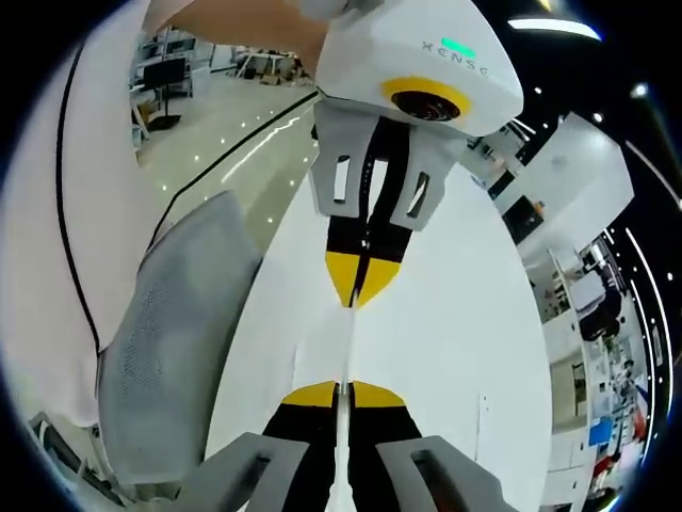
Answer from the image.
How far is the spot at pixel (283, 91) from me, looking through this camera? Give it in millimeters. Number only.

3636

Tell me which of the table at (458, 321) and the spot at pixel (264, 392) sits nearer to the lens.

spot at pixel (264, 392)

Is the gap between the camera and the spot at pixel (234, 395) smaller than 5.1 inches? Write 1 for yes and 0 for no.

0

